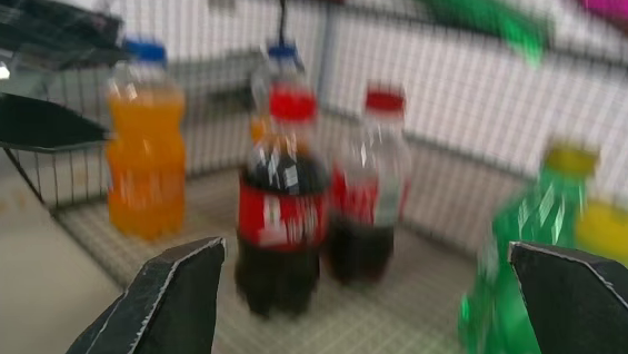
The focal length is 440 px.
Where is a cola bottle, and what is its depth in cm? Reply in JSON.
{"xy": [285, 180], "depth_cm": 26.5}
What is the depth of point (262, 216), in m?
0.268
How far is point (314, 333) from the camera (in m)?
0.313
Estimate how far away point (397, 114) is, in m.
0.311
